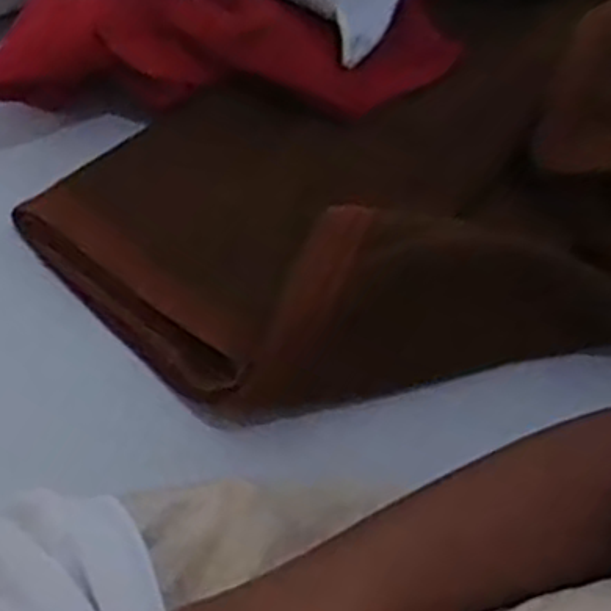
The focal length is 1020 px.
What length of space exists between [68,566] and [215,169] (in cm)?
47.3

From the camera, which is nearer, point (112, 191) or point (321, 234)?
point (321, 234)

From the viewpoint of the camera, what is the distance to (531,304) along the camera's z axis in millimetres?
698

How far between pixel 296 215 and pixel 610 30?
27.4cm

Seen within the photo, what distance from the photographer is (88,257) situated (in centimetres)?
72.1

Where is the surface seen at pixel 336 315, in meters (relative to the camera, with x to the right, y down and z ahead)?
(0.019, 0.007, 0.700)

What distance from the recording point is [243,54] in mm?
820

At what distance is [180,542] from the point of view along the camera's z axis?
1.515ft

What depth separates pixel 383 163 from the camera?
853 mm

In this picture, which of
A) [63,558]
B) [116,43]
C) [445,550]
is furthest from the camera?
[116,43]

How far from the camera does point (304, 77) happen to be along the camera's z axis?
83.1 cm

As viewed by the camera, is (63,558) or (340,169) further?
(340,169)

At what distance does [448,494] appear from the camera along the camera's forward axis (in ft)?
1.413

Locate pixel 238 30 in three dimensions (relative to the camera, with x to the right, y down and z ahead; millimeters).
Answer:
(-55, -217, 826)

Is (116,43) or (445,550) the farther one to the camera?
(116,43)

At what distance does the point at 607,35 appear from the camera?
826mm

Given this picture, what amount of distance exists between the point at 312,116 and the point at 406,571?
19.97 inches

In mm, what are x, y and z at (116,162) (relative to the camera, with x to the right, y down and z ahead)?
(-157, -118, 840)

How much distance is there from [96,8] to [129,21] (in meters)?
0.027

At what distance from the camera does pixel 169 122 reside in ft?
2.725

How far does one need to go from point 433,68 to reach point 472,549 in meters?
0.557

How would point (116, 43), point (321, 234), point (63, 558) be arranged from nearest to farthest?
point (63, 558) → point (321, 234) → point (116, 43)

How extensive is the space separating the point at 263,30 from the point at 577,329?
1.102 feet
